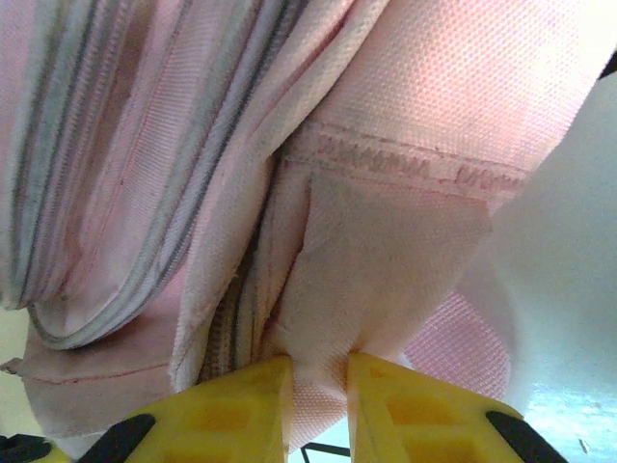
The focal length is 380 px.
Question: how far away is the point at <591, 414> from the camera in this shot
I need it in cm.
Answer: about 9.5 centimetres

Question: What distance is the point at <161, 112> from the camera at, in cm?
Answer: about 8.4 centimetres

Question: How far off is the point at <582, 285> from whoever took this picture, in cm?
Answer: about 9.1 centimetres

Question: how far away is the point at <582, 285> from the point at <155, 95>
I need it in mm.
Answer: about 109 millimetres

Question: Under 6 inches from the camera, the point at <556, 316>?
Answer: yes

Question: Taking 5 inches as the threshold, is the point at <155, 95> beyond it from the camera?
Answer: no

